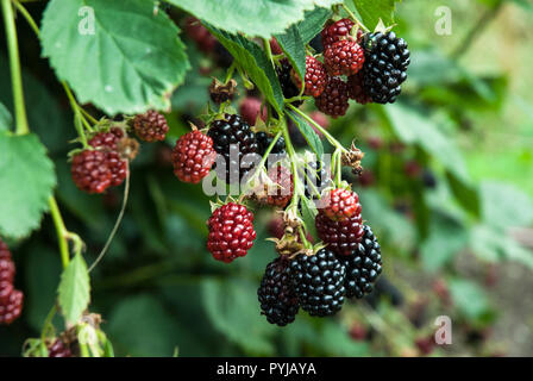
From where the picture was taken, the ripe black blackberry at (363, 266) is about 10.8 inches away.
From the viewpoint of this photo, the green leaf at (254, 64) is 10.0 inches away.
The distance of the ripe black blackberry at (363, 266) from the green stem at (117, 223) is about 3.6 inches.
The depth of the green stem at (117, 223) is 12.0 inches.
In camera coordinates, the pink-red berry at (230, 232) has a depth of 10.4 inches.
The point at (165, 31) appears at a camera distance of 9.4 inches.
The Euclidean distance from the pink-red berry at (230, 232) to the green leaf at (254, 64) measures 2.1 inches.
